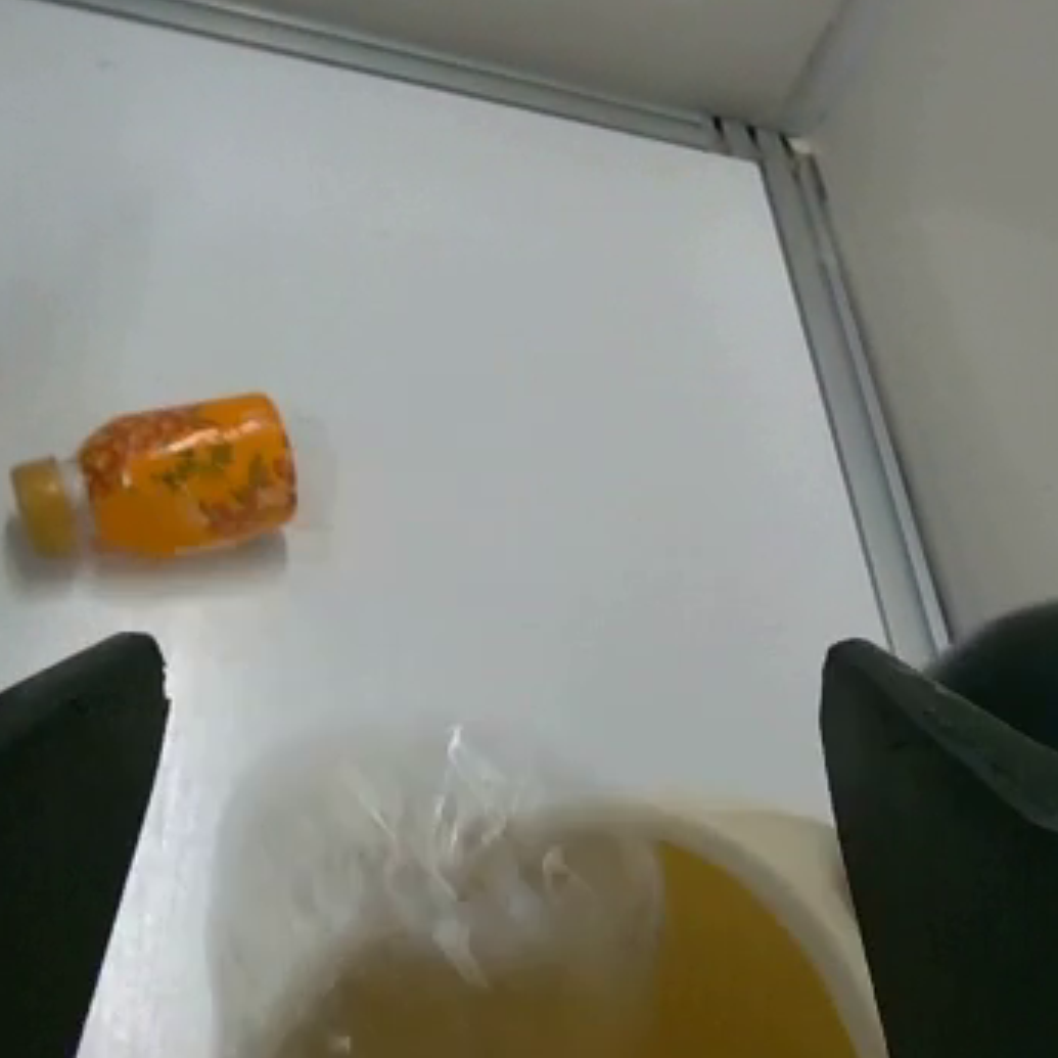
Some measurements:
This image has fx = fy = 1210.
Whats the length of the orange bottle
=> Approximately 11.6 cm.
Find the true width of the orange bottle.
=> Something like 6.2 cm.
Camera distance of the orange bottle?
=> Somewhere near 52.1 cm.
